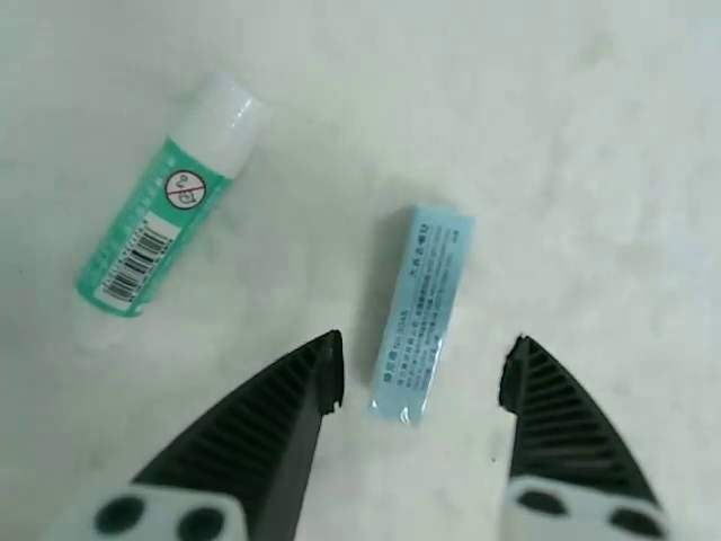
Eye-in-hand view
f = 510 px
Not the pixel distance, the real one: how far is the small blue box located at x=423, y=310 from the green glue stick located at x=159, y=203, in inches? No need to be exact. 3 inches
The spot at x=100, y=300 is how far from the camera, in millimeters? 132 millimeters
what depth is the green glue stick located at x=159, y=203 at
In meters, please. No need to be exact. 0.13 meters
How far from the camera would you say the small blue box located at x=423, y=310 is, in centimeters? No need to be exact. 14 centimeters
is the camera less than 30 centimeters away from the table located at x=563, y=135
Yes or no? yes
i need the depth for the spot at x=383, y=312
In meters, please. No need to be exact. 0.15 meters
